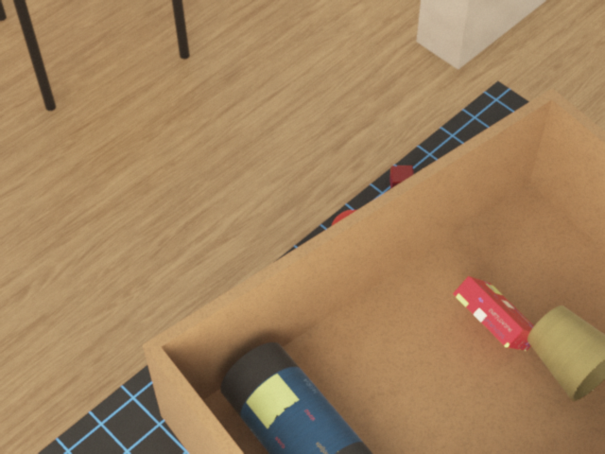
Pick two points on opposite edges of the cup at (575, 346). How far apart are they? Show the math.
Real size ~ 7.2 cm
Opposite edges: (548, 367), (598, 330)
Size in pixels = sqrt((598 - 548)**2 + (367 - 330)**2) = 62 px
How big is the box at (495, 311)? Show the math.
Real size ~ 11.2 cm
Opposite edges: (464, 280), (529, 346)
Size in pixels = sqrt((529 - 464)**2 + (346 - 280)**2) = 93 px
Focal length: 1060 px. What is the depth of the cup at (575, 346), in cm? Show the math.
Distance from the camera = focal length * real size / size in pixels = 1060 * 7.2 / 62 = 123.1 cm
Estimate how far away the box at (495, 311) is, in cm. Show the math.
Distance from the camera = focal length * real size / size in pixels = 1060 * 11.2 / 93 = 127.7 cm
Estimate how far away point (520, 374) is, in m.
1.278
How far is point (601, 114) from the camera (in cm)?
270.8
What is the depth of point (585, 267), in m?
1.367
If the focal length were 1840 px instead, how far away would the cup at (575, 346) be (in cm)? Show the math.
Distance from the camera = focal length * real size / size in pixels = 1840 * 7.2 / 62 = 213.7 cm
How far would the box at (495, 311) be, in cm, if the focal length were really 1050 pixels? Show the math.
Distance from the camera = focal length * real size / size in pixels = 1050 * 11.2 / 93 = 126.5 cm
